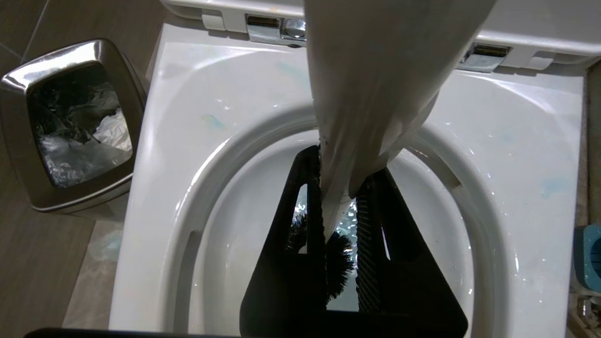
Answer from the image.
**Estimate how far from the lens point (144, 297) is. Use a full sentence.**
Seen from the camera, point (144, 297) lies at a depth of 262 mm.

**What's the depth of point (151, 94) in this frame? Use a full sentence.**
The distance from the camera to point (151, 94) comes out to 301 mm.

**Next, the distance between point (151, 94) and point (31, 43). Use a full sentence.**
The distance separating point (151, 94) and point (31, 43) is roughly 338 mm.

